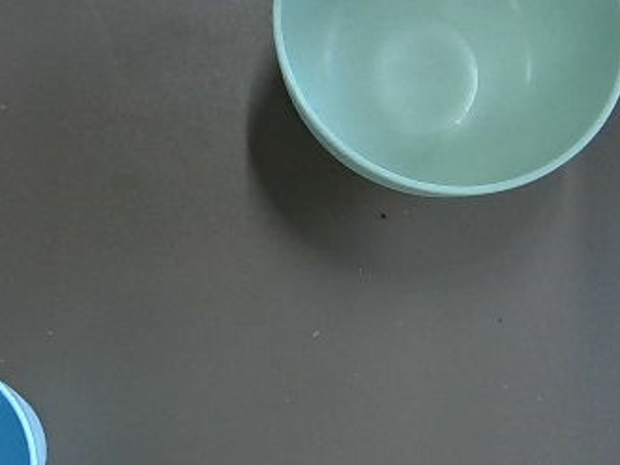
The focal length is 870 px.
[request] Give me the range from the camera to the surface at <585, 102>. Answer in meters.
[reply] It's roughly 0.346 m from the lens.
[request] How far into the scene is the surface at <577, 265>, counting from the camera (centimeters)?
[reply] I'd say 38.4 cm.
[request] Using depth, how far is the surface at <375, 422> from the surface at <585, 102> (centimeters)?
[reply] Just about 14.9 cm.
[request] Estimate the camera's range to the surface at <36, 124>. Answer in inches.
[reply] Maybe 14.3 in.
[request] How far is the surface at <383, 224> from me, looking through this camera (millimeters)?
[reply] Looks like 376 mm.
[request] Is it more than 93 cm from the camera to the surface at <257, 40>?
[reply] No.
